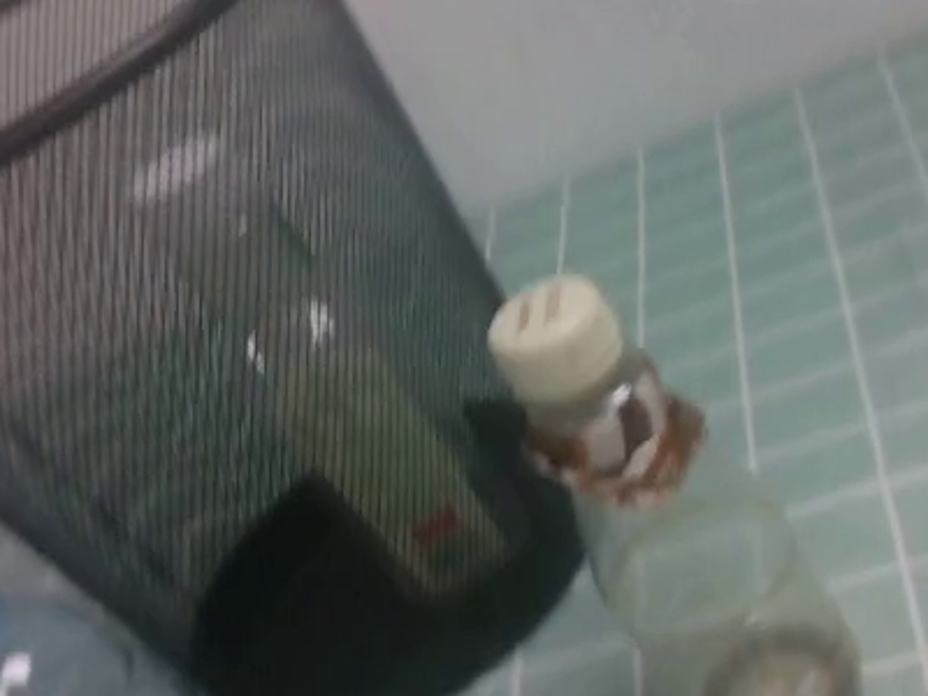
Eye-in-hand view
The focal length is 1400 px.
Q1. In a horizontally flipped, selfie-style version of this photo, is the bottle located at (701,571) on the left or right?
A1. left

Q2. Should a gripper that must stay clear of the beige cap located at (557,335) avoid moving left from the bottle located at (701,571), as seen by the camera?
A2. yes

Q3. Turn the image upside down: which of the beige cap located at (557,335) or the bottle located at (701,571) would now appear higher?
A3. the bottle

